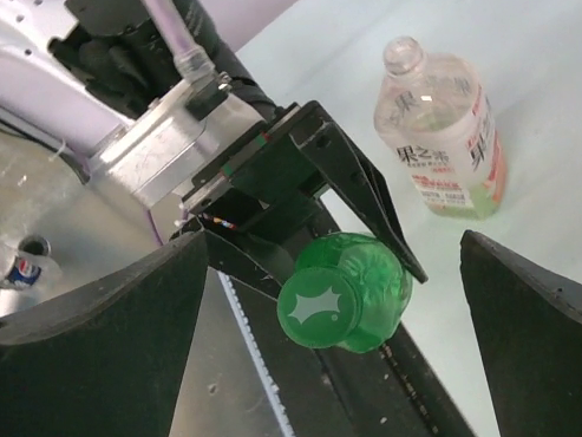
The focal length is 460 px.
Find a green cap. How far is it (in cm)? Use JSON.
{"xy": [319, 302], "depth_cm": 16.6}
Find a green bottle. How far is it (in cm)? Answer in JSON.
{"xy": [345, 298], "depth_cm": 16.6}
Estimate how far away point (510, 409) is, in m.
0.107
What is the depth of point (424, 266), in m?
0.480
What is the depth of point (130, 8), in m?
0.227
